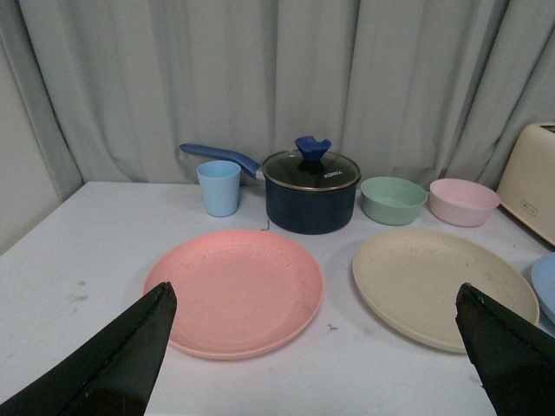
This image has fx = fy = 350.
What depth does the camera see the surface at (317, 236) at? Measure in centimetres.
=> 58.1 cm
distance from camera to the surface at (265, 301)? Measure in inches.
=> 17.4 in
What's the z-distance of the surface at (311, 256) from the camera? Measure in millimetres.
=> 489 mm
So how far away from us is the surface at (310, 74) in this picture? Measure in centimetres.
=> 58.5 cm
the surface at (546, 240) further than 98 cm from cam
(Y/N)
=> N
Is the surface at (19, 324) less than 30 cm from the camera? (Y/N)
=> N
